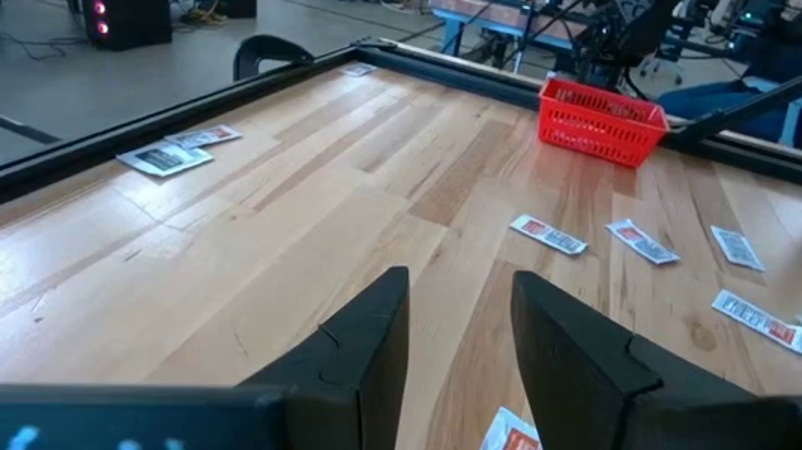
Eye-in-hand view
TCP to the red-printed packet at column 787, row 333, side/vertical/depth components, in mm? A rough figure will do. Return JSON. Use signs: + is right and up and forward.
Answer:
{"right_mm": 260, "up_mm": -153, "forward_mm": 212}
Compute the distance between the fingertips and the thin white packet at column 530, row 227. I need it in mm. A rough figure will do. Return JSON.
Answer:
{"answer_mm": 328}
